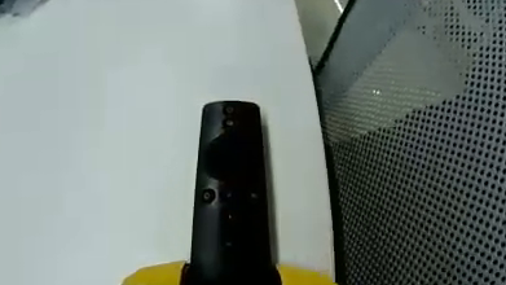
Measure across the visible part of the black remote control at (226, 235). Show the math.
True span ≈ 3.5 cm
Opposite edges: (191, 238), (269, 232)
Span in pixels = √((269 − 191)² + (238 − 232)²) = 78 px
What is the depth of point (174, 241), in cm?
13.5
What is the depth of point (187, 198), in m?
0.151
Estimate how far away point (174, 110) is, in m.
0.195
